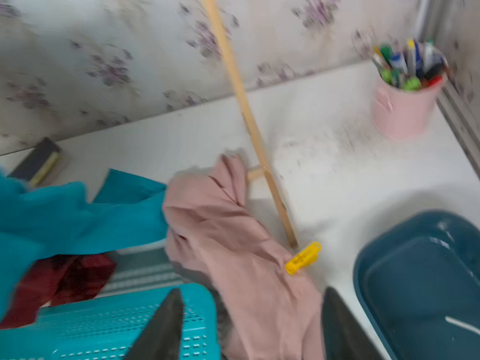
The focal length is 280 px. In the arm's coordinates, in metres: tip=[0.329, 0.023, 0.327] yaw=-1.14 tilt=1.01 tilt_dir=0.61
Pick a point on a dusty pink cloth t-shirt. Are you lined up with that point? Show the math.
Dusty pink cloth t-shirt: pixel (238, 241)
Where the gripper would land, going straight down: (320, 314)
Offset right in the image: about -0.099 m
Offset up in the image: about 0.083 m
Image right, in the arm's axes = (cos(yaw), sin(yaw)) = (cos(-1.14), sin(-1.14)) = (0.418, -0.909)
Image up, in the arm's axes = (-sin(yaw), cos(yaw)) = (0.909, 0.418)
Move = offset right * image right + offset up * image up = -0.099 * (0.418, -0.909) + 0.083 * (0.909, 0.418) = (0.034, 0.125) m
Target = tip + move = (0.329, 0.023) + (0.034, 0.125) = (0.363, 0.148) m
Length of the move = sqrt(0.034^2 + 0.125^2) = 0.130 m
Lined up (within 0.02 m)? 0.130 >= 0.02, so no
